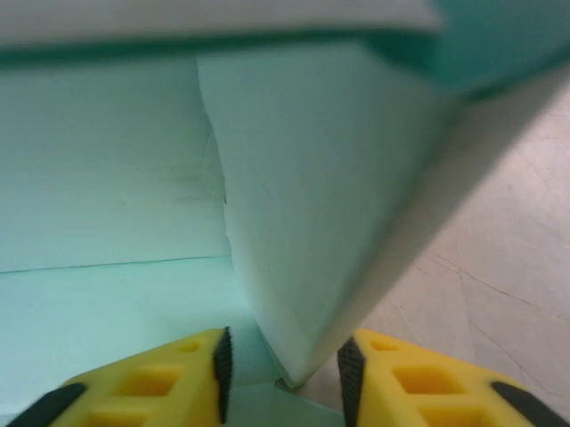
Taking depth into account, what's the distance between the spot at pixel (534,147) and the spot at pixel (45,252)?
19.2 centimeters
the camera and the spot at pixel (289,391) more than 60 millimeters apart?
yes
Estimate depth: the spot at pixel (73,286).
10.8 centimeters
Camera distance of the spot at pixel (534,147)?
15.3 centimeters
